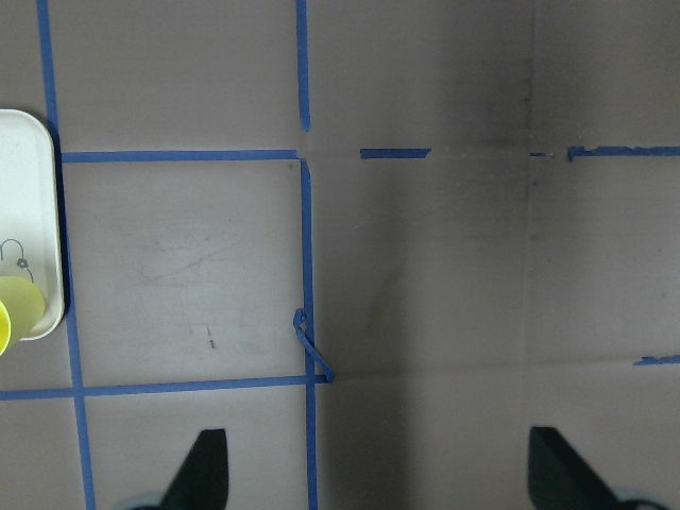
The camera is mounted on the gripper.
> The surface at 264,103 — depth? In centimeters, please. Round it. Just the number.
49
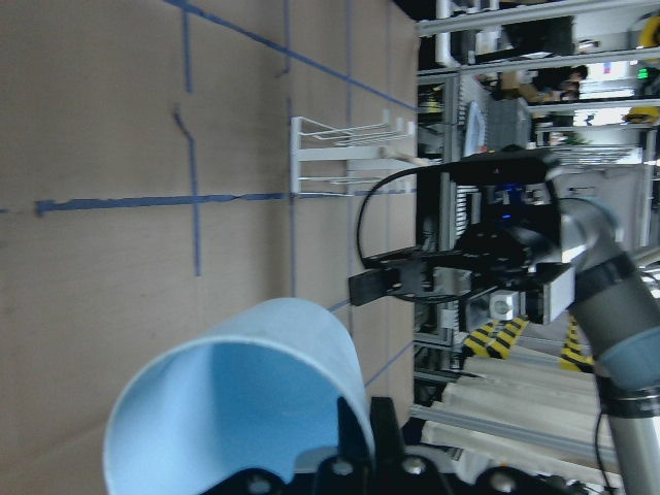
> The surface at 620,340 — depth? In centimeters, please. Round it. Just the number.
39
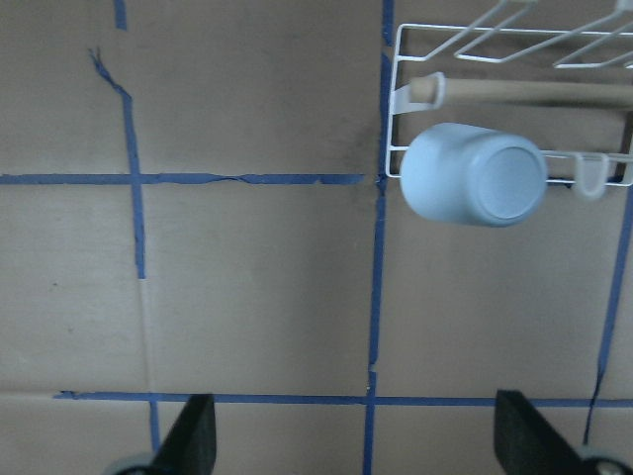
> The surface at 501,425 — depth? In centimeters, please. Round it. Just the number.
14
